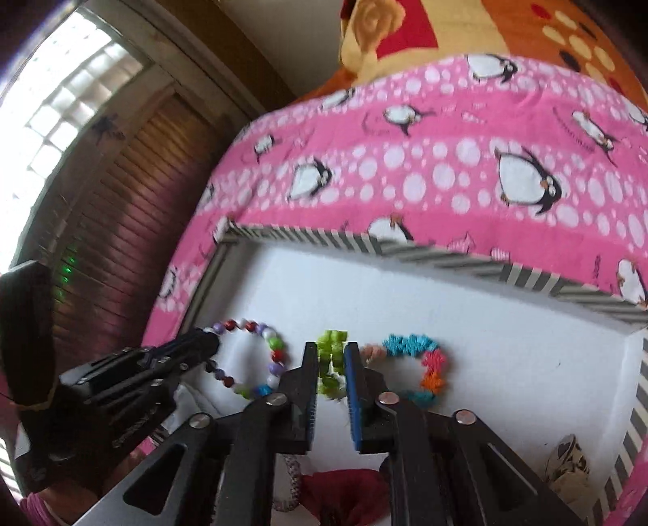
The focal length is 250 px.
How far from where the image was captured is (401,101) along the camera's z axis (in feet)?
0.631

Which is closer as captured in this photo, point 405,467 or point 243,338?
point 405,467

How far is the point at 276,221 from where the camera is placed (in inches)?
9.23

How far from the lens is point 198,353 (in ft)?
0.483

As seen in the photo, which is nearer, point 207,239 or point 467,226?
point 467,226

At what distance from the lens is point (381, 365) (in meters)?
0.137

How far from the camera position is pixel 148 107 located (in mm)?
292

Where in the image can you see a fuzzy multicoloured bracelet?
(409, 344)

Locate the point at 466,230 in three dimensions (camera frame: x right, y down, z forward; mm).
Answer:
(92, -37, 142)

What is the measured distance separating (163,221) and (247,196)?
27.1cm

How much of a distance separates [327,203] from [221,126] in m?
0.452

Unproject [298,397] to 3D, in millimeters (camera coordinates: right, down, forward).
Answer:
(-10, 39, 82)

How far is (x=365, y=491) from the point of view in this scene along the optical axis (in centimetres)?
9.8

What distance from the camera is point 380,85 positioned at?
0.208 m

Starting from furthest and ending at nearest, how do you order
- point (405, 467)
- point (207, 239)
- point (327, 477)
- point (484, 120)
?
point (207, 239)
point (484, 120)
point (327, 477)
point (405, 467)

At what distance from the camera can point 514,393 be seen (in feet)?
0.307

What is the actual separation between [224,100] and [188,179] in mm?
216

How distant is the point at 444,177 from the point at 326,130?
0.152 meters
